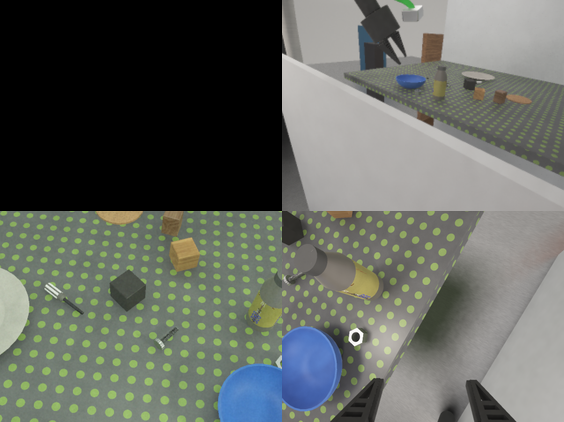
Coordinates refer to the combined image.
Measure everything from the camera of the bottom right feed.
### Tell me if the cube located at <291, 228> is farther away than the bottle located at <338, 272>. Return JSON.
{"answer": true}

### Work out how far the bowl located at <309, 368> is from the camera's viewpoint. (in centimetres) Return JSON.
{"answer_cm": 30.8}

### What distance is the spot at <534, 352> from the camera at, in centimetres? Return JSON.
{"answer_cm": 50.0}

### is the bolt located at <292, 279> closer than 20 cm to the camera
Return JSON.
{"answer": false}

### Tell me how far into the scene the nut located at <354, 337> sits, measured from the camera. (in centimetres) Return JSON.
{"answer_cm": 28.6}

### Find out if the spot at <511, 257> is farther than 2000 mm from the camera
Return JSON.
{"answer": false}

